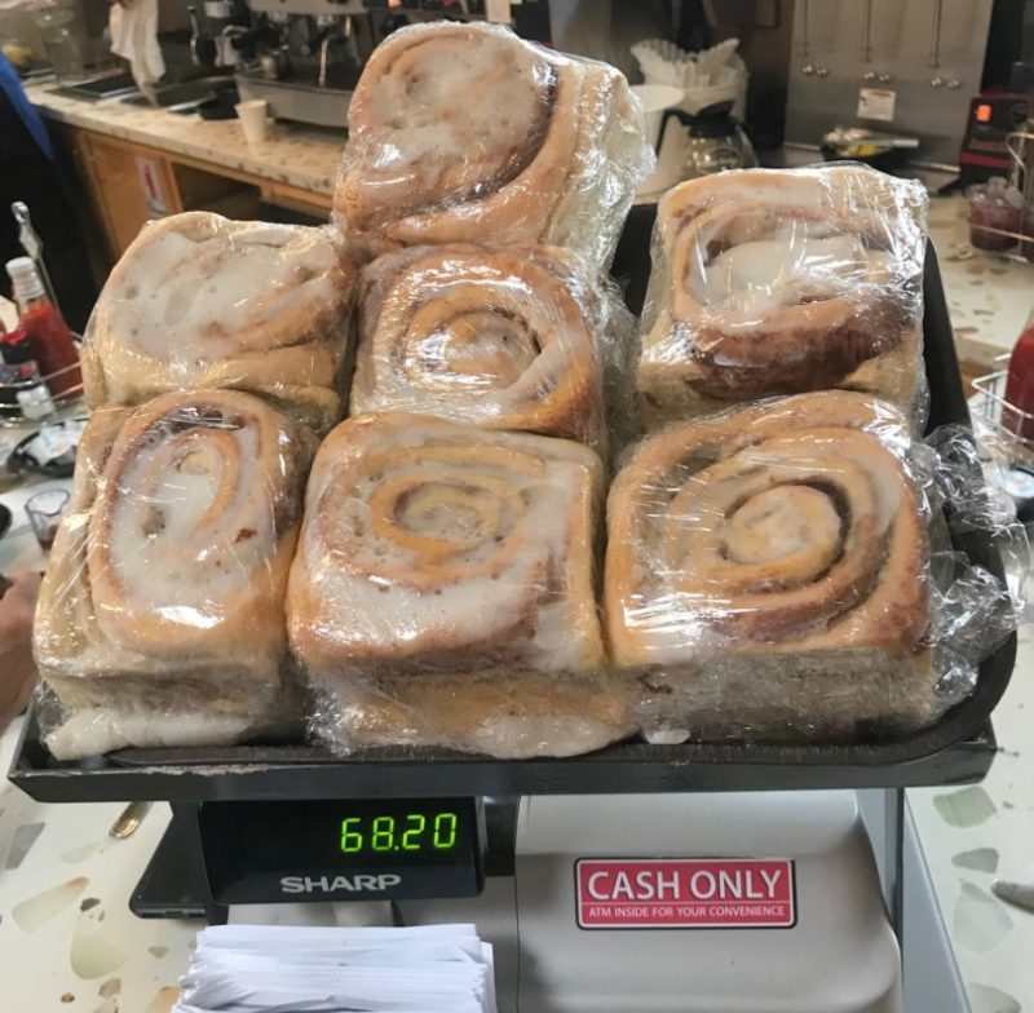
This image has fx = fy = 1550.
- Measure how far the scale display screen at x=341, y=850 and the spot at pixel x=801, y=287 are from each other. (in meters)
- 0.33 metres
- If I drew a straight line from the spot at pixel x=796, y=823 to the cash only sign at x=686, y=894, how long would it be in meters?
- 0.06 metres
- From where this photo was taken, how far away is the cash only sign in meters?
- 0.66 metres
- What distance separates the spot at pixel x=378, y=481 from the spot at pixel x=419, y=340 in meters?
- 0.10 metres
- How far does the spot at pixel x=419, y=340 lie from the point of view of this shot in meters?
- 0.76 metres
- What depth would a depth sensor at the camera report for the scale display screen in meters?
- 0.66 metres
- For this image, determine the depth of the spot at pixel x=801, y=287. (in meters)
- 0.73 metres
- Would you say the spot at pixel x=796, y=823 sits under 0.4 metres away from the camera? Write 1 for yes and 0 for no.
- 0
